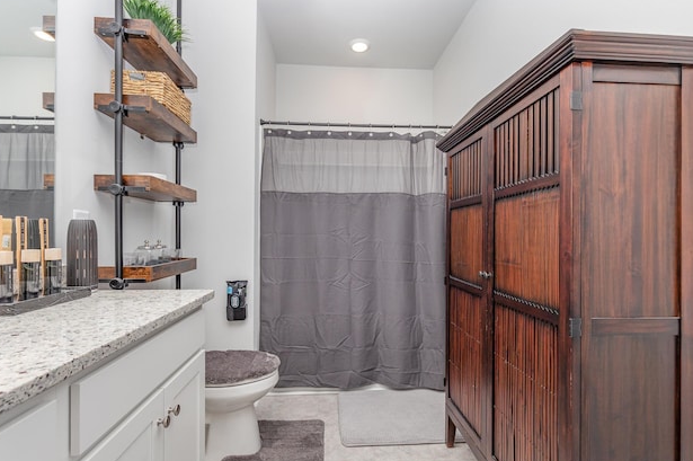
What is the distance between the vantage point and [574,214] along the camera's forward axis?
1034mm

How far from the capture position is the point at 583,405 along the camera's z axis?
41.2 inches

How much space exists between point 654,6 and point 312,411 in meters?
2.49

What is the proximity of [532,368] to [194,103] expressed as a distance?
7.82ft

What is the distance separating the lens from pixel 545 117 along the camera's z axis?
1.16 m

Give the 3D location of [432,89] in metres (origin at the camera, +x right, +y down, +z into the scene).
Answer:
(0.77, -1.27, 3.58)

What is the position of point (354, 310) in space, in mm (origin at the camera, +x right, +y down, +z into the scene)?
(54, 555, 2753)

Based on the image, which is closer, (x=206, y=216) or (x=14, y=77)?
(x=14, y=77)

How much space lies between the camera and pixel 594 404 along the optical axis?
1.06 m

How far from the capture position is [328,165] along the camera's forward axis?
9.00ft

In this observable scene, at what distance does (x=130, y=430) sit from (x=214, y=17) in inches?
97.5

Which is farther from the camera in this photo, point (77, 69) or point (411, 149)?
point (411, 149)

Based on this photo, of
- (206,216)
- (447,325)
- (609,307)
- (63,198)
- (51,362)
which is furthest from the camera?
(206,216)

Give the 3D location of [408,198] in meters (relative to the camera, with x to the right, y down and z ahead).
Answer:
(0.43, -0.22, 2.79)

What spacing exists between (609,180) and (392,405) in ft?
6.49

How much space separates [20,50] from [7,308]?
33.4 inches

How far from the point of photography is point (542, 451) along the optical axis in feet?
3.82

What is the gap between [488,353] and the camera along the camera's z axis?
1.56 meters

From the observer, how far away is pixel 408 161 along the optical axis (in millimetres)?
2786

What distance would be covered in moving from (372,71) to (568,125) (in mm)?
2795

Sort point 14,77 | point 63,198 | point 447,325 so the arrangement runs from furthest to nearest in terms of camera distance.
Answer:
point 447,325 → point 63,198 → point 14,77

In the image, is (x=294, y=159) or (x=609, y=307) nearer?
(x=609, y=307)

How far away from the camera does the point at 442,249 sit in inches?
109
